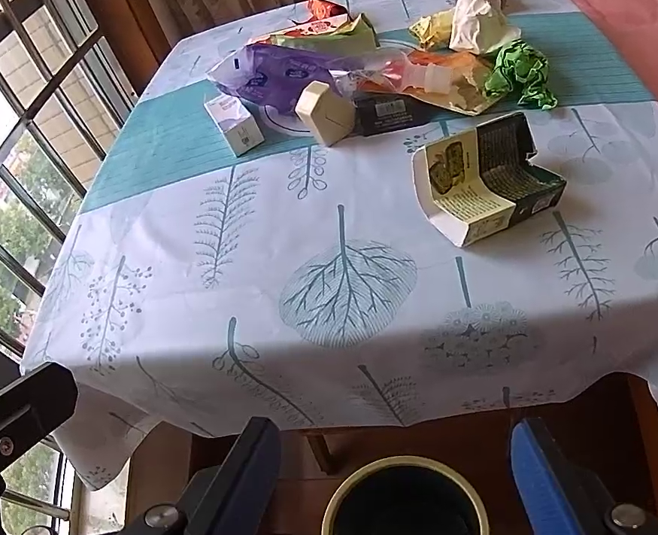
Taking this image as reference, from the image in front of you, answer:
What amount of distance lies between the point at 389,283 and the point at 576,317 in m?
0.128

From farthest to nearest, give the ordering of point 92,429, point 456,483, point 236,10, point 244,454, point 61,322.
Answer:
point 236,10, point 456,483, point 92,429, point 61,322, point 244,454

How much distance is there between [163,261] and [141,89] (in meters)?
0.838

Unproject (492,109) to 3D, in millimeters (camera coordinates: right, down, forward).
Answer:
(147, -149, 393)

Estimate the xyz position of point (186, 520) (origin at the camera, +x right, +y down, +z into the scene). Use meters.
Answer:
(-0.030, 0.049, 0.079)

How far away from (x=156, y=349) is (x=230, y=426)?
142 mm

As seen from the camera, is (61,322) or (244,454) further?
(61,322)

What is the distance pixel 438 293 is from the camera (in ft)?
0.981

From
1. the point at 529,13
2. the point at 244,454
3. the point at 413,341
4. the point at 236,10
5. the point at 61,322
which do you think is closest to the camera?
the point at 244,454

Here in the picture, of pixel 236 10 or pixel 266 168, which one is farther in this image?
pixel 236 10

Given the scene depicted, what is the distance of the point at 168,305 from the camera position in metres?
0.366

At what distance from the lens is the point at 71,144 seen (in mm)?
823

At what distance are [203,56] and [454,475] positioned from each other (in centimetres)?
74.3

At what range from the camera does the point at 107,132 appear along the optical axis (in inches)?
37.18

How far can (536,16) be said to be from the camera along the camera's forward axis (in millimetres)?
500

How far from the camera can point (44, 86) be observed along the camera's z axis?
731 mm

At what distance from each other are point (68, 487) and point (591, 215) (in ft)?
2.768

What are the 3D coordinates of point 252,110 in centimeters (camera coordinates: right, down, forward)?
(-9.1, -18.0, 50.8)

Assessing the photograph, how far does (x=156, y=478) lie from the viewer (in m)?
0.754

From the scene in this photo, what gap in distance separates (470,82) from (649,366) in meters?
0.314

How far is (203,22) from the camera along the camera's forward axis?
105.9 cm

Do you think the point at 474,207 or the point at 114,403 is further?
the point at 114,403

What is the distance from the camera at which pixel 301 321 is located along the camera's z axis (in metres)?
0.317
